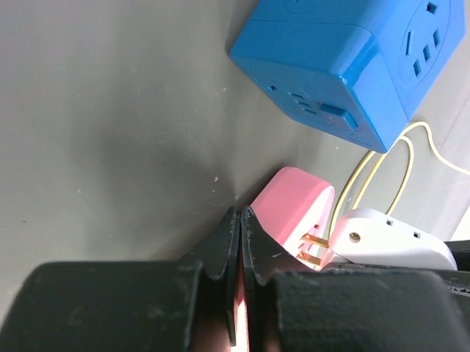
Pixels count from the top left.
what's the x/y/z offset of the blue cube socket from the fingertips in centimeters? camera axes: x right, y down, z forward -> 3.1, -5.0, -6.7
Locate the white plug relative to the gripper fingertips. Express the answer as x, y, z in centimeters on the camera axes x right, y down, z forward. -> 6.6, 1.2, -0.2
